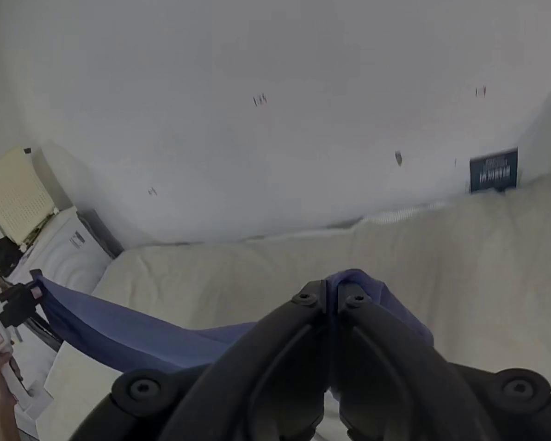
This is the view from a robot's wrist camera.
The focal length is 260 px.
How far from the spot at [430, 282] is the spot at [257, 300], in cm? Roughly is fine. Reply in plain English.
Going straight from the spot at [257, 300] to the spot at [430, 282] covers 46 cm.
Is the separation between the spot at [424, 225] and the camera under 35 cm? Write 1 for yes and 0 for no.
0
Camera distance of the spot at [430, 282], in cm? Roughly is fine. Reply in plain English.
The camera depth at the spot at [430, 282] is 53 cm.
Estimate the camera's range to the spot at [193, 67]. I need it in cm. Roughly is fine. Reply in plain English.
From the lens, the spot at [193, 67] is about 67 cm away.
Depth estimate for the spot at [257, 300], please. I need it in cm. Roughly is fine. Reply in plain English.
Looking through the camera, the spot at [257, 300] is about 74 cm away.
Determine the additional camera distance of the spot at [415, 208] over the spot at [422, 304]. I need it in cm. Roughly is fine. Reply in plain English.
Seen from the camera, the spot at [415, 208] lies further off than the spot at [422, 304] by about 23 cm.
